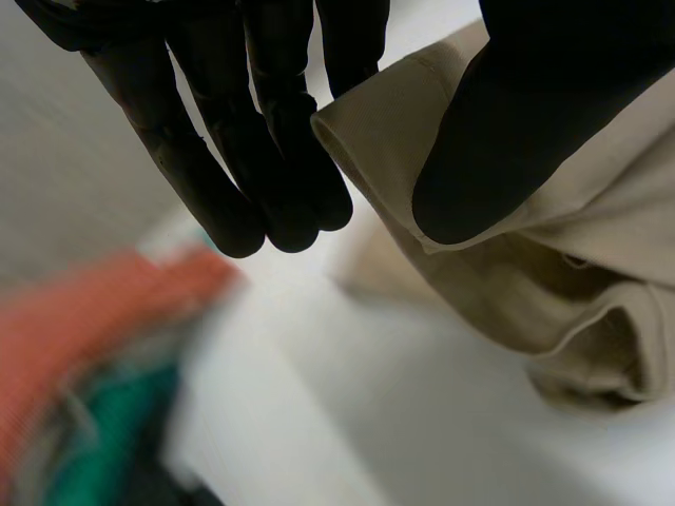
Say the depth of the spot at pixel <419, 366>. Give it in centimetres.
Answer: 25.5 centimetres
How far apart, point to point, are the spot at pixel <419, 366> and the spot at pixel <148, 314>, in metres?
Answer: 0.230 metres
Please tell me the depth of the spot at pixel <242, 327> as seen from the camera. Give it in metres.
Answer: 0.362 metres
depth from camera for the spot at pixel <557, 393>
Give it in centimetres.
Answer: 20.3 centimetres
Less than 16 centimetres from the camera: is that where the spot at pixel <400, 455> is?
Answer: nope
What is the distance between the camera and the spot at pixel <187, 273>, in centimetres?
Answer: 40.0 centimetres
